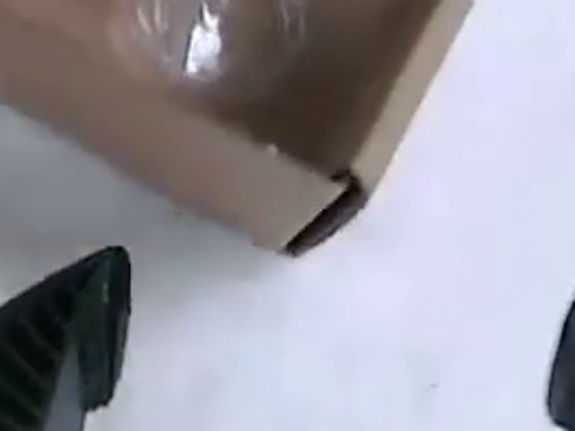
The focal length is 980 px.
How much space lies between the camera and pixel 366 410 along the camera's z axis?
0.624 feet

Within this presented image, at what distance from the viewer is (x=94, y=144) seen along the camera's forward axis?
0.19 meters

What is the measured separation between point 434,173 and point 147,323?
0.07 m

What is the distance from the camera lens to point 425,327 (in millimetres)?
197

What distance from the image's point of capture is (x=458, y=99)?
0.700 ft

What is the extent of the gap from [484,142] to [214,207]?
0.206 ft

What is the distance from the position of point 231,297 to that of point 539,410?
63 mm

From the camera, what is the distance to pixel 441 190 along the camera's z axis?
206mm

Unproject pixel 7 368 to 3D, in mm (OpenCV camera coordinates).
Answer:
(-32, 18, 112)

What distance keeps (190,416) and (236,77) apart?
0.230 feet

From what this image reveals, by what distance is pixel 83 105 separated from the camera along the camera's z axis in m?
0.17

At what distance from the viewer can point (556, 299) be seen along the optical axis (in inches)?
8.06

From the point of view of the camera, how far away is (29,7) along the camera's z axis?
19.9cm

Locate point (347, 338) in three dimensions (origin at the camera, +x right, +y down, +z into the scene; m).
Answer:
(0.012, 0.024, 0.194)

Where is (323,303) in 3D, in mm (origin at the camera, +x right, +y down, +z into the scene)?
(7, 17, 195)

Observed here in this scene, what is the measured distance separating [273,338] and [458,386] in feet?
0.12

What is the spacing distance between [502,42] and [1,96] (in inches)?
4.29

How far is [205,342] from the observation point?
0.613 ft
